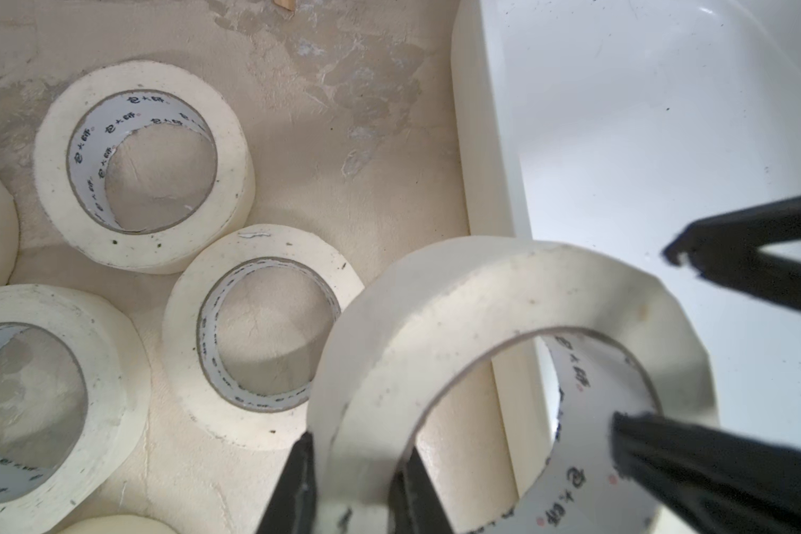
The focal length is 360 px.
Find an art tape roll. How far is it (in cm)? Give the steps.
Position in the image: (135, 95)
Endpoints: (58, 228), (226, 103)
Apparent size = √((226 - 58)² + (228 - 103)²) = 209 px
True size ≈ 11.0 cm
Distance from the camera = focal length · true size / apparent size = 360 · 11.0 / 209 = 18.9 cm
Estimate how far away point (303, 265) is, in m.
0.206
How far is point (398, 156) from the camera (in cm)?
25.8
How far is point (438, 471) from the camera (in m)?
0.232
